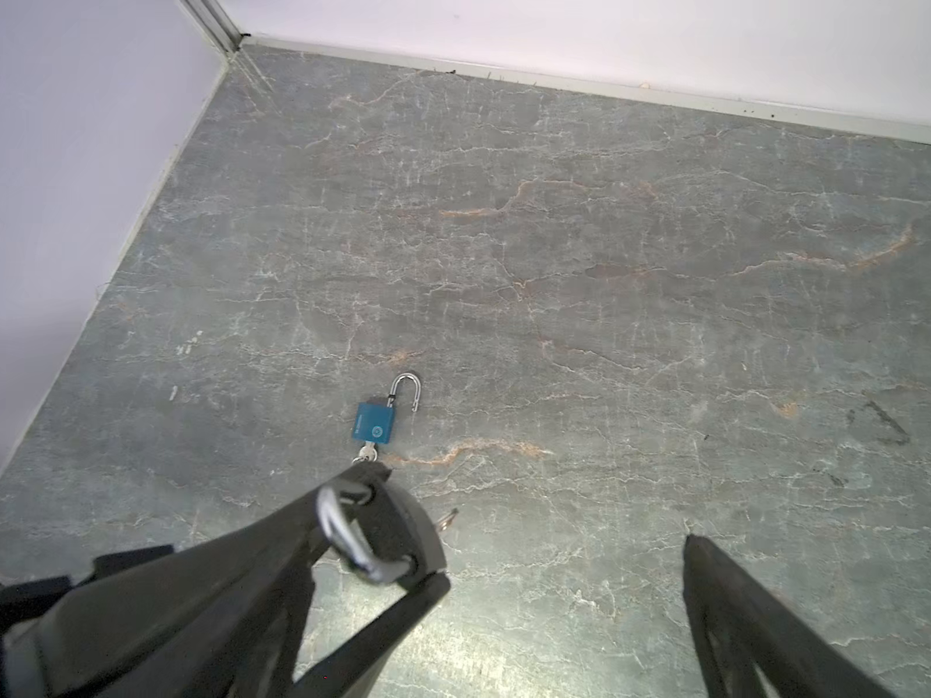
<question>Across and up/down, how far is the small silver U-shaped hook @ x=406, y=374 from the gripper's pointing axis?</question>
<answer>91mm to the left / 133mm down.</answer>
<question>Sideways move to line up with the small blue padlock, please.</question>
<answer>119mm to the left.</answer>
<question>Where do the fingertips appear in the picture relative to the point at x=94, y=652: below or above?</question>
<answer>Above.</answer>
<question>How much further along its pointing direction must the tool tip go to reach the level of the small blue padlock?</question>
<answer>Around 262mm.</answer>
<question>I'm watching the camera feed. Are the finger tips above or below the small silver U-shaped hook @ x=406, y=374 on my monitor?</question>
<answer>Below.</answer>
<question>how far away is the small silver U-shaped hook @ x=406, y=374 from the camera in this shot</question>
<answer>Around 415mm.</answer>
